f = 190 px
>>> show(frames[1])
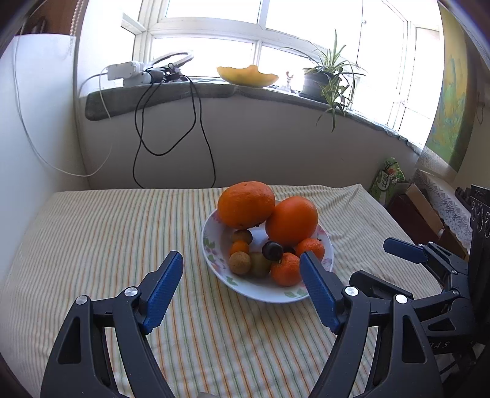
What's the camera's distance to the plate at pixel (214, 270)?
7.3 inches
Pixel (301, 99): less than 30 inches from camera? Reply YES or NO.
YES
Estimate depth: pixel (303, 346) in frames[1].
5.8 inches
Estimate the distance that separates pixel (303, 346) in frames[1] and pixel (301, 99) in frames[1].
21.9 inches
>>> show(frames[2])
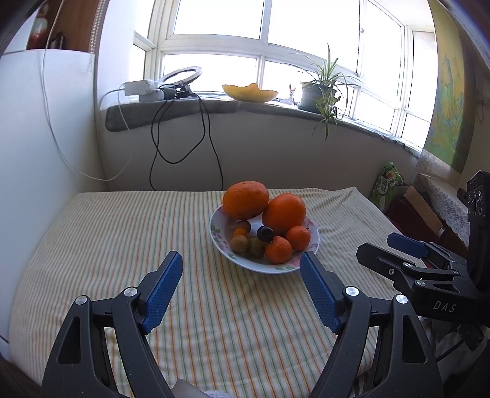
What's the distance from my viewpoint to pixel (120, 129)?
17.6 inches
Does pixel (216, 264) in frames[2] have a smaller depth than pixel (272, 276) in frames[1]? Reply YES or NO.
NO
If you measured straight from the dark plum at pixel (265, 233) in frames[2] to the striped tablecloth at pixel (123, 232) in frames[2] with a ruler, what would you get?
9.5 inches
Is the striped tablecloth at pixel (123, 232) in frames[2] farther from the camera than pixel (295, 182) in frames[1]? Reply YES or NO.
NO
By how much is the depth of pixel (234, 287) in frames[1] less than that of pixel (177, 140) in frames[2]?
13.2 inches
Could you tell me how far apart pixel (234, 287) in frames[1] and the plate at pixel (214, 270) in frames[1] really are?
1.1 inches
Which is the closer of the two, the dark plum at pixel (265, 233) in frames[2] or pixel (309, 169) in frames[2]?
the dark plum at pixel (265, 233) in frames[2]
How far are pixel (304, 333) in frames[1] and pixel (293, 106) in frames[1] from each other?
20.6 inches
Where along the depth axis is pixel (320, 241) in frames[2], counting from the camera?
12.4 inches
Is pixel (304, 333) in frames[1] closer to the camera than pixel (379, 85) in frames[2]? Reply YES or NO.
YES
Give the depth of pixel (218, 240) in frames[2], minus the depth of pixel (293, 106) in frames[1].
-8.2 inches
